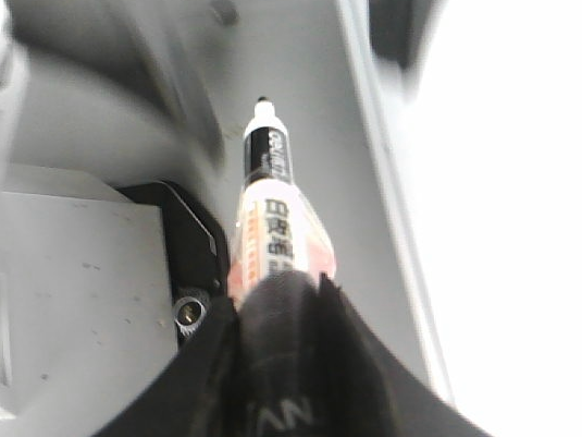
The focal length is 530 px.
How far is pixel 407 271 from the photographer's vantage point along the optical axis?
16.11 inches

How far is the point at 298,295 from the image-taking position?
0.369 ft

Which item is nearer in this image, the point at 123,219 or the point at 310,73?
the point at 123,219

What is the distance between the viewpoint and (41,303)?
571 millimetres

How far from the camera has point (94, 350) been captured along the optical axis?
2.106 feet

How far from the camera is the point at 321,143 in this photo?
3.739ft

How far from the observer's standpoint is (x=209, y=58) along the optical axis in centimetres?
118.7

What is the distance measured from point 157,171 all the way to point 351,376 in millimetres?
1100

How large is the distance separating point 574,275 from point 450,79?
0.147 meters

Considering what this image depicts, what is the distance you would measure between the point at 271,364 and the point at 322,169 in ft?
3.440

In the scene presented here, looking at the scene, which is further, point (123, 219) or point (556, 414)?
point (123, 219)

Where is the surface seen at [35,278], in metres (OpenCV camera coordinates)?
(-0.271, 0.063, 0.568)

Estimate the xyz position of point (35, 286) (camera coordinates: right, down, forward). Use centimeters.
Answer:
(-27.1, 7.1, 56.7)

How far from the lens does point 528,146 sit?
32.4cm

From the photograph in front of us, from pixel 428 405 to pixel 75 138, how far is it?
3.885ft

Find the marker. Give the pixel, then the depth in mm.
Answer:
(269, 202), 137 mm

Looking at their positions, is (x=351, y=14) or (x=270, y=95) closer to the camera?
(x=351, y=14)

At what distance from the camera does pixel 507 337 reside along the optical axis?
345 millimetres
